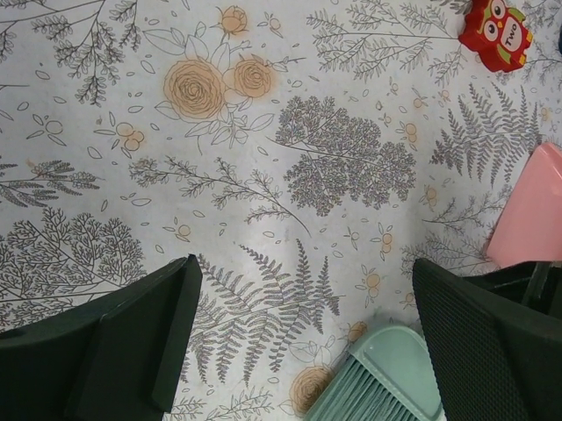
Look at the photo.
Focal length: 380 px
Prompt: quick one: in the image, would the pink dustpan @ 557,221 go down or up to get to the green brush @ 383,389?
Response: down

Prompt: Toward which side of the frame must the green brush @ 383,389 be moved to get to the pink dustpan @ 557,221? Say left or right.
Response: right

